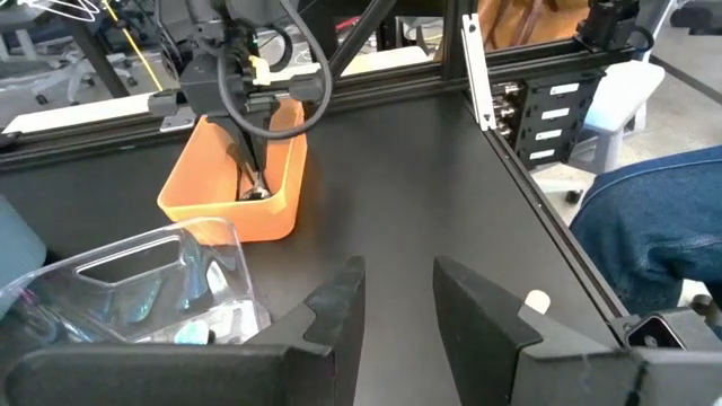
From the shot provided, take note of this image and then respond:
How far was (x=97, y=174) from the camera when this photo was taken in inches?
20.45

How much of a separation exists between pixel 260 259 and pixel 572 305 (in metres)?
0.297

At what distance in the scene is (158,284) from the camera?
30.2cm

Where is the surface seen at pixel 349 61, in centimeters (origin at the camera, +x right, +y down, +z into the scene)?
(-2.1, -20.3, 51.0)

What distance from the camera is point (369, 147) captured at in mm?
494

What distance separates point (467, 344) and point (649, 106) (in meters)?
2.362

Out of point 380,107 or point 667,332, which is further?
point 380,107

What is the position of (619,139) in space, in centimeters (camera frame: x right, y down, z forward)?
(61.3, -16.1, 86.6)

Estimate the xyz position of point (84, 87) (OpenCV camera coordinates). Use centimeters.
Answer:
(-190.6, -81.1, 245.6)

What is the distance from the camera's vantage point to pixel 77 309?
28.4cm

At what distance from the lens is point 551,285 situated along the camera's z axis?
0.322 meters

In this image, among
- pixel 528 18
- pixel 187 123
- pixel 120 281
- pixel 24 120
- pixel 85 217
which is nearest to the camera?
pixel 120 281

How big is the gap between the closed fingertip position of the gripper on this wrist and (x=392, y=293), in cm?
23.6

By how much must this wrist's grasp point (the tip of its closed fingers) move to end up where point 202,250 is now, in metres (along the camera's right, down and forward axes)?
(-0.140, 0.017, 0.184)

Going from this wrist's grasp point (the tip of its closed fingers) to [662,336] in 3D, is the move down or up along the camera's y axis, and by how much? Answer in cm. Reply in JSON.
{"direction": "down", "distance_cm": 6.8}

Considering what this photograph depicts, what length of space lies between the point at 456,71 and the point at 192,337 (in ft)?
1.615

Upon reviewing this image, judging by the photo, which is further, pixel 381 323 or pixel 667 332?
pixel 381 323

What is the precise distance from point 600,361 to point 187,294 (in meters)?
0.341

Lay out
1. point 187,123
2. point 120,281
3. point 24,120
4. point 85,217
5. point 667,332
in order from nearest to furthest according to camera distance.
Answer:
point 667,332
point 120,281
point 85,217
point 187,123
point 24,120

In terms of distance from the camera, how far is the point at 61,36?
2189 mm

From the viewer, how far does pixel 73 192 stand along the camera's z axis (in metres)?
0.499

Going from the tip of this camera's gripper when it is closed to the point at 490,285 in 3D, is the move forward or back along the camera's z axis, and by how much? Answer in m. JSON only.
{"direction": "back", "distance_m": 0.026}

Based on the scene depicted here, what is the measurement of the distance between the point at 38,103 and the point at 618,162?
332.7cm

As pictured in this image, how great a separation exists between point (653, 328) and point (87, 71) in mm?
3098

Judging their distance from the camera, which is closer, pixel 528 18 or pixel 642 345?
pixel 642 345

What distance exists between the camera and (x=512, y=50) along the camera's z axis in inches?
23.89

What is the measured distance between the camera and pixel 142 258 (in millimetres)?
280
